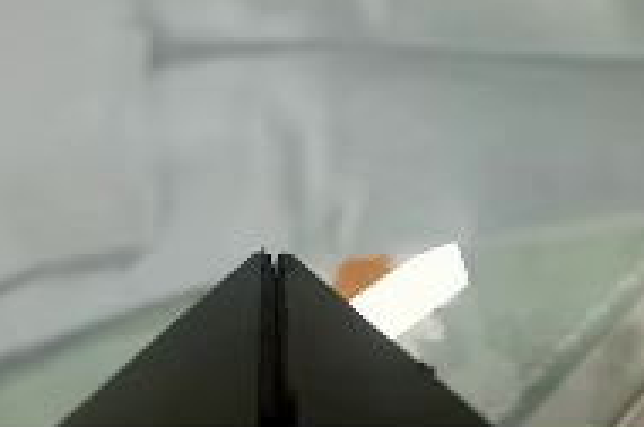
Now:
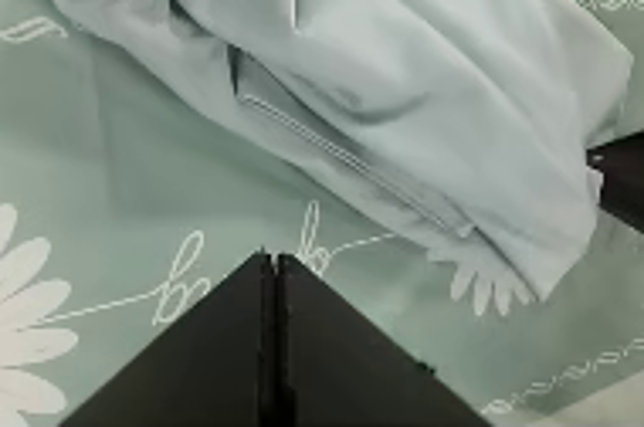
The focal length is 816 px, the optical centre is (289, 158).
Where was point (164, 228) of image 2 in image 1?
out of view
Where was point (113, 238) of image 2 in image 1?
out of view
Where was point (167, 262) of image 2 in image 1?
out of view
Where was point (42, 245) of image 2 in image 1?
out of view
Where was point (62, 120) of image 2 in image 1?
out of view
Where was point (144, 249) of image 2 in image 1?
out of view
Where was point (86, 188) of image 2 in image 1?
out of view
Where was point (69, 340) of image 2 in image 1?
out of view
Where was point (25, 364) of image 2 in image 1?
out of view
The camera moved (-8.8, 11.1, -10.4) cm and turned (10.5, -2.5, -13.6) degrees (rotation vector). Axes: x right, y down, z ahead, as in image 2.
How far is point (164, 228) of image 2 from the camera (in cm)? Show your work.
Match in image 1: out of view, so can't triangulate
Depth ≈ 35.1 cm
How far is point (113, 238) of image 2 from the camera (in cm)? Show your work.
Match in image 1: out of view, so can't triangulate
Depth ≈ 33.8 cm
